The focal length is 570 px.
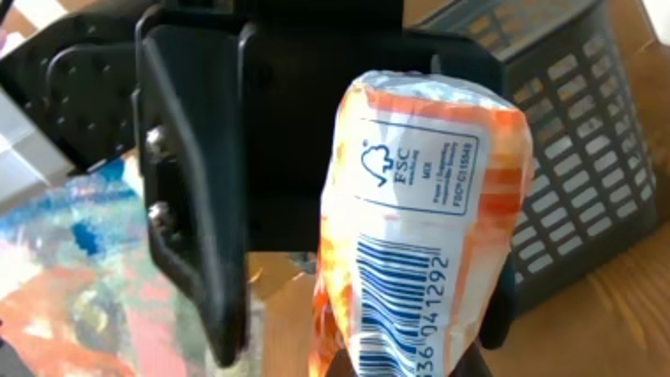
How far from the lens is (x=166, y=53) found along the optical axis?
13.7cm

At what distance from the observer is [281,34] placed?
5.94 inches

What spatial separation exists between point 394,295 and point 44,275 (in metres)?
1.09

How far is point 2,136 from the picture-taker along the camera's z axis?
0.822 ft

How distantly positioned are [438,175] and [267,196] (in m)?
0.10

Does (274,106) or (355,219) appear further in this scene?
(274,106)

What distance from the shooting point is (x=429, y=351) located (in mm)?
77

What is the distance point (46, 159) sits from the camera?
254 mm

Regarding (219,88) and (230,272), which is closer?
(230,272)

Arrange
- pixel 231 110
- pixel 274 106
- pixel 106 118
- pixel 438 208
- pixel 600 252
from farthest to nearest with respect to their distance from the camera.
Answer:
1. pixel 600 252
2. pixel 106 118
3. pixel 274 106
4. pixel 231 110
5. pixel 438 208

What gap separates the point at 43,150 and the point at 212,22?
0.13 meters

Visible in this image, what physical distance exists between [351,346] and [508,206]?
0.03 metres

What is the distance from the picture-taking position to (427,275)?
2.93 inches

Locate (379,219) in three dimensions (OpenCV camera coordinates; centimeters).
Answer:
(0.6, 0.4, 7.3)

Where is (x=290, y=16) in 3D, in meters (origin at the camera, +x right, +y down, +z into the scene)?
(-0.012, -0.048, 0.161)

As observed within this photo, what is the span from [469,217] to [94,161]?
0.21 m

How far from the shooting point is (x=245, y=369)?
1142 mm

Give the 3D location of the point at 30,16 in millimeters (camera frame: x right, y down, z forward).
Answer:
(-421, -241, 842)

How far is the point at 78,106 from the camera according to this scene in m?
0.23

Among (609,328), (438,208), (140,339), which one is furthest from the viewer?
(140,339)

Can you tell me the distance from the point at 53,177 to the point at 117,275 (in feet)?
2.77

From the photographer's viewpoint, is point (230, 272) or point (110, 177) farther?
point (110, 177)

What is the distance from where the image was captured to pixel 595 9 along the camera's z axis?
1.512 ft
